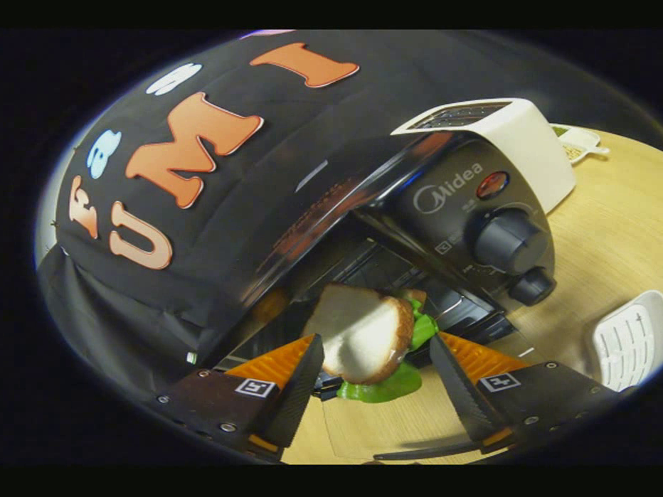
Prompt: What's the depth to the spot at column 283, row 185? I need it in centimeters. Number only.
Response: 60.8

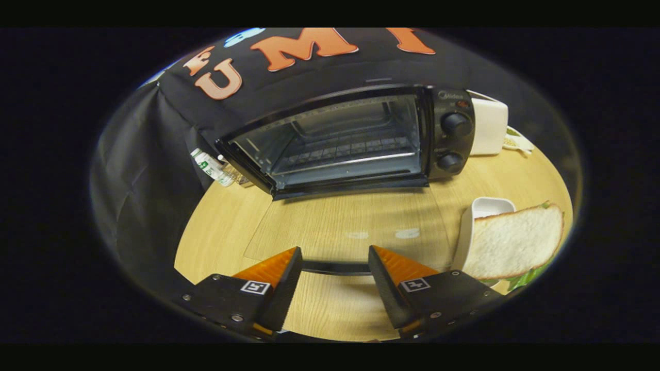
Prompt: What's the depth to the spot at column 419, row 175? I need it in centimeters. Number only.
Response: 23.3

